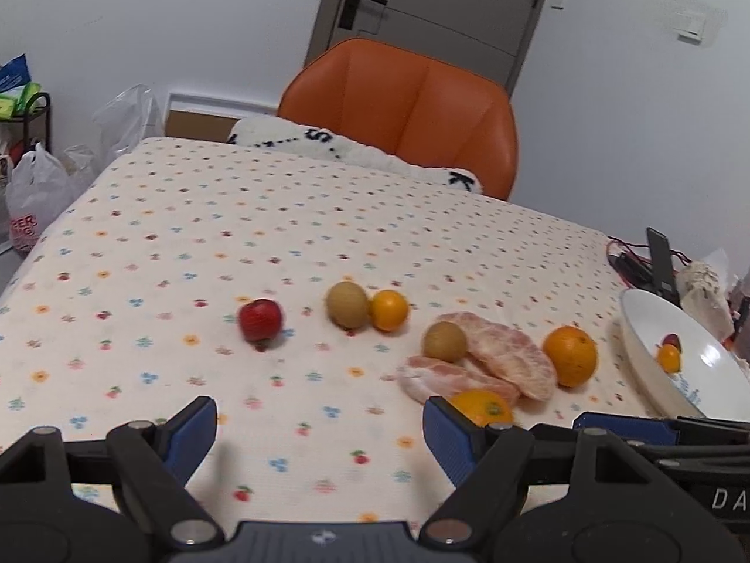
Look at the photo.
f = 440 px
Q: depth from camera for the small red fruit seen at (259, 317)
A: About 8.7 in.
Q: will need to grip the small red fruit seen at (259, 317), how wide is it
A: I'd say 0.9 in.
